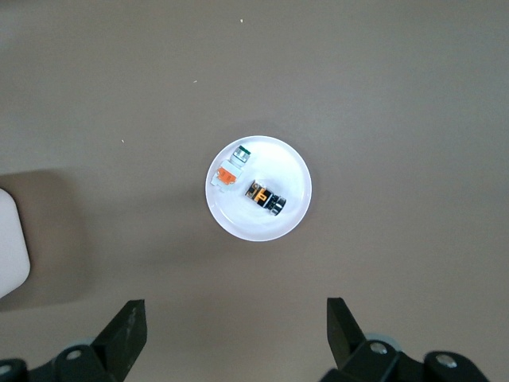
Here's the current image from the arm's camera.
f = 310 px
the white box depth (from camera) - 531 millimeters
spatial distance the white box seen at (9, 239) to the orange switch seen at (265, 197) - 450 millimeters
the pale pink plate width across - 186 millimeters
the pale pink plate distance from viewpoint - 557 millimeters
